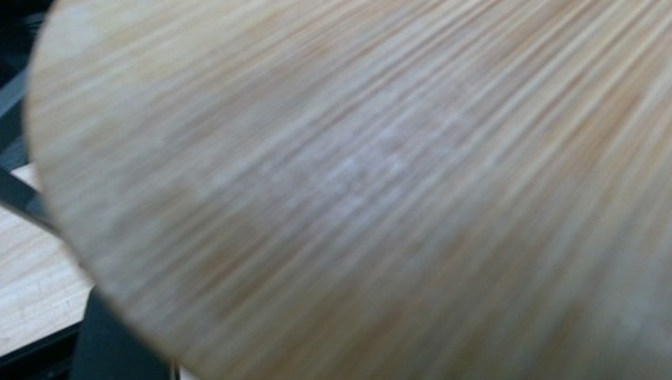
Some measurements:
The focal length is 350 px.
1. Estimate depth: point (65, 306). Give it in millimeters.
282
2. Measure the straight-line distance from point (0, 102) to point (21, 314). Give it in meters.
0.221
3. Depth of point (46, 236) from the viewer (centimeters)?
31.8
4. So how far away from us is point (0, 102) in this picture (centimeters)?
15.1
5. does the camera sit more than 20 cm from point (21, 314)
Yep
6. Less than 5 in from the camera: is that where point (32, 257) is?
Nope
